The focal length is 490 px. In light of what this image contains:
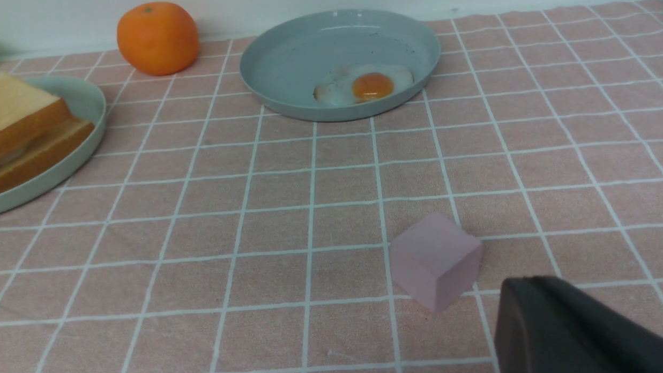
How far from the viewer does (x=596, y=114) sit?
0.380 m

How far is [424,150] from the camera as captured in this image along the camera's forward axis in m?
0.370

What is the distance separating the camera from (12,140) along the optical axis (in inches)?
14.41

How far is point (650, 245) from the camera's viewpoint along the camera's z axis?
0.283m

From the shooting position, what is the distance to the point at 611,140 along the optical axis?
0.355 metres

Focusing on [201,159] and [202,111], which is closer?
[201,159]

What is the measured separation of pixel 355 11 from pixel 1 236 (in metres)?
0.385

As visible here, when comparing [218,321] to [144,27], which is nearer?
[218,321]

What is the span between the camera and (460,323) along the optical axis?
0.851 ft

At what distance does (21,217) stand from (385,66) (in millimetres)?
322

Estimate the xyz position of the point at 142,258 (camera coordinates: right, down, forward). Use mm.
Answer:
(-123, 47, 319)

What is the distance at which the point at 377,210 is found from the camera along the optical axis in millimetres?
329

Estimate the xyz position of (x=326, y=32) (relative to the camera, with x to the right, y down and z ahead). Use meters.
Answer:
(-0.006, -0.165, 0.526)

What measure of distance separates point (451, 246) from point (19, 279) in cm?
27.3

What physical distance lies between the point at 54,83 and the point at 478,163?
1.323 feet

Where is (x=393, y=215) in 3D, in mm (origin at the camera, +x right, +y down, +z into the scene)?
(41, 20, 323)

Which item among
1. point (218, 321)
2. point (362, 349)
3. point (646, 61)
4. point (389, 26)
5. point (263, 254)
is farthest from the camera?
point (389, 26)

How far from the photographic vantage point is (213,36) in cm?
55.7

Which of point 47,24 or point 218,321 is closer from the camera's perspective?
point 218,321

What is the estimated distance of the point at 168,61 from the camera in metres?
0.484

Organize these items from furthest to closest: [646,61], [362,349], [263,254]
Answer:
[646,61] → [263,254] → [362,349]

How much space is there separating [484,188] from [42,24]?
0.516 meters

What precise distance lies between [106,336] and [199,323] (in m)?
0.053
